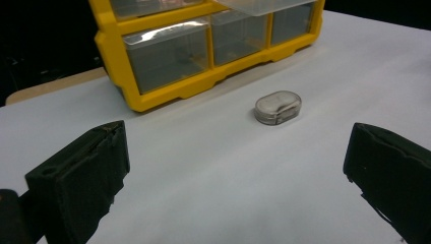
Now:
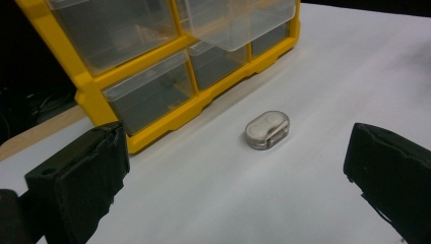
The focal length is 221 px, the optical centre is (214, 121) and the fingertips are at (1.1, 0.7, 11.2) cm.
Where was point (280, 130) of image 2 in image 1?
[291, 107]
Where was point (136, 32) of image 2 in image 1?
out of view
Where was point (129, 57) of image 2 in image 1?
[153, 11]
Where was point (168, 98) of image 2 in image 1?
[182, 69]
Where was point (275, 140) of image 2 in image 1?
[285, 118]
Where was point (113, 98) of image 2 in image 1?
[131, 46]
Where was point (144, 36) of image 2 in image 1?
out of view
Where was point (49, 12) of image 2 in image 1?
out of view
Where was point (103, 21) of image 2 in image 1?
out of view
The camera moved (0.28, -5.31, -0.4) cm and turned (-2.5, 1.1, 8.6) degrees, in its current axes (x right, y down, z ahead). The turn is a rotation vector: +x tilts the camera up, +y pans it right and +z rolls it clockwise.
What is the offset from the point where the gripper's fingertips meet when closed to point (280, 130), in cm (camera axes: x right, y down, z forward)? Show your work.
Match in image 1: (291, 107)
Lens distortion: small
Without the rotation = (291, 107) rotated by (2.5, -1.1, -8.6) degrees = (283, 86)
Parallax in y = 86 − 130 = -44 px
Pixels from centre = 86 − 121 = -35 px
Depth = (focal length × move down − pixels from centre × move ahead) ÷ parallax = (221 × (-5.31) − (-35) × (-0.4)) ÷ (-44) = (-1173.51 − 14) ÷ (-44) = -1187.51 ÷ (-44) = 27.0 cm
Right of the camera = (x − centre x) × depth ÷ focal length = (280 − 214) × 27.0 ÷ 221 = 8.1 cm
Down from the camera = (y − centre y) × depth ÷ focal length = (130 − 121) × 27.0 ÷ 221 = 1.1 cm
Offset = (right, down, depth) − fingertips = (8.1, 1.1, 27.0) − (1.1, 0.7, 11.2) = (7.0, 0.4, 15.8) cm
Is that point where the fingertips would close? no
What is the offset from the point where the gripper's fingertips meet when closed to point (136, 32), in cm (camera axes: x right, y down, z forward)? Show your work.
Match in image 1: out of view, so can't triangulate
Depth ≈ 24.7 cm
Right of the camera ≈ -8.8 cm
Down from the camera ≈ -10.1 cm
Offset = (right, down, depth) − fingertips = (-8.8, -10.1, 24.7) − (1.1, 0.7, 11.2) = (-9.9, -10.8, 13.5) cm
Is that point where the fingertips would close? no
